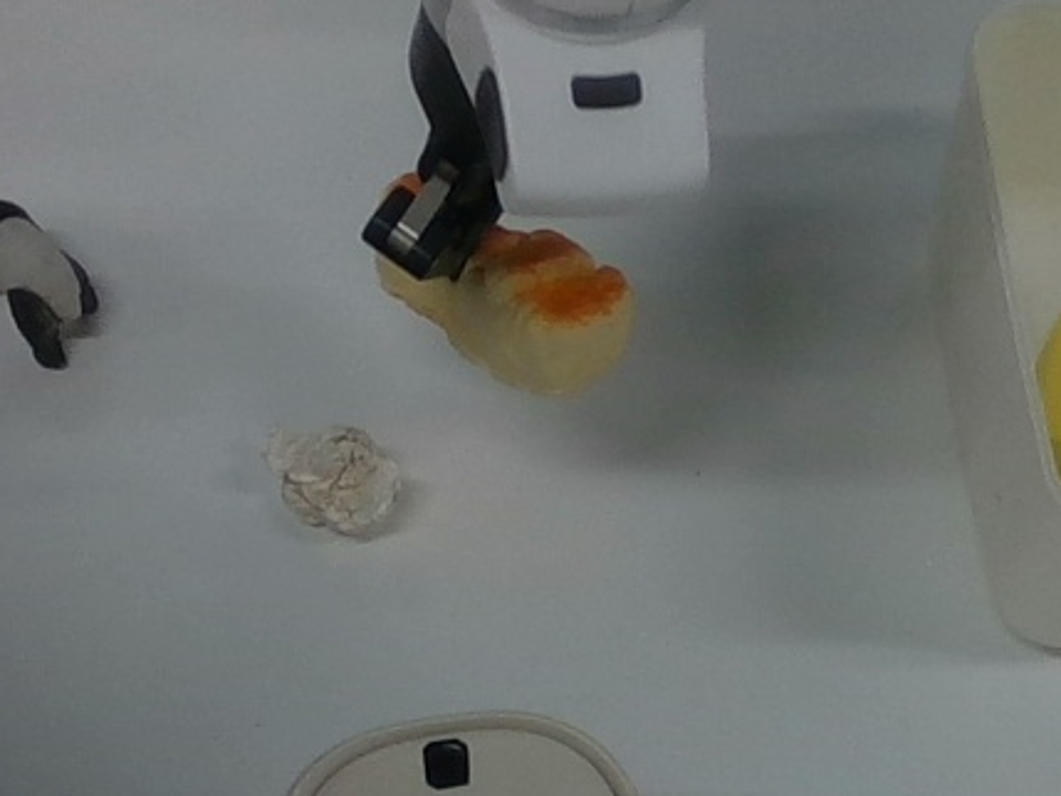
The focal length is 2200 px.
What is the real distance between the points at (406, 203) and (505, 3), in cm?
12.3
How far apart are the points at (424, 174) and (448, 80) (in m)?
0.053
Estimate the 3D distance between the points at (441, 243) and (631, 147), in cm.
13.3
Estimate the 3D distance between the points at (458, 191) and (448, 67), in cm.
5.6
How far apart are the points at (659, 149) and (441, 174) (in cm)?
12.0
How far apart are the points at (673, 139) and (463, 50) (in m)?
0.071
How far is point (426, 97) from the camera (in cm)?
73.7
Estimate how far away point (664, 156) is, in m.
0.664
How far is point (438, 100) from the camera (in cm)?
72.9
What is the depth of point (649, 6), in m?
0.653
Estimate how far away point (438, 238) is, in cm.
77.9
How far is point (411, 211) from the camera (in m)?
0.767
